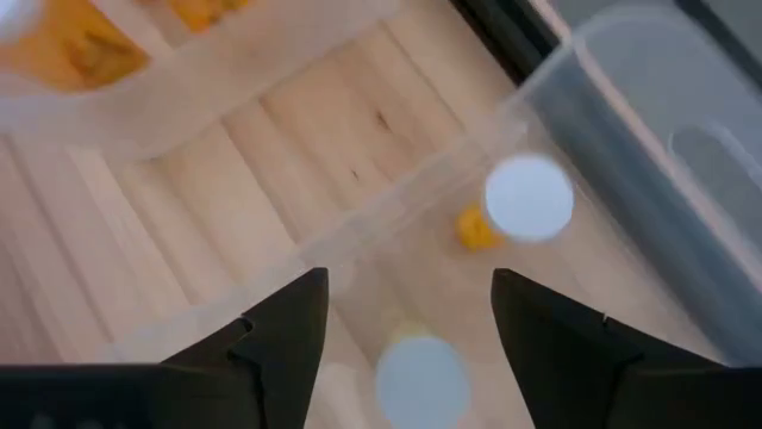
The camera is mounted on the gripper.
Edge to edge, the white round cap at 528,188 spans 1 inch.
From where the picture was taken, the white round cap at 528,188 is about 4 inches away.
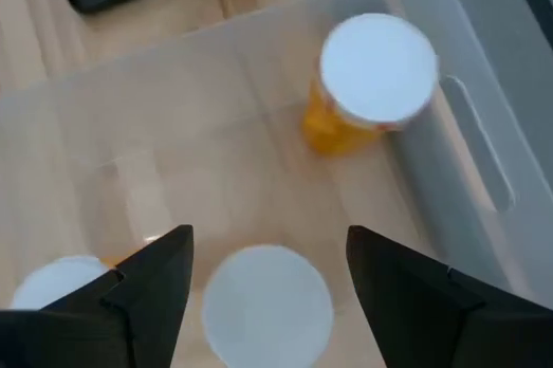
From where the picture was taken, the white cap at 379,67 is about 5 inches away.
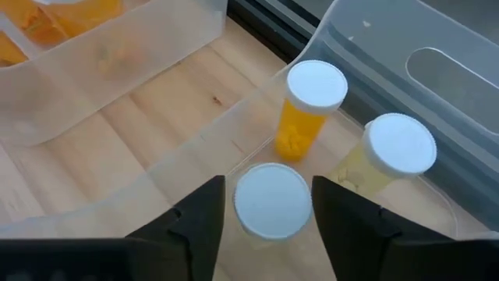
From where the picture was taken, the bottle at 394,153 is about 3 inches away.
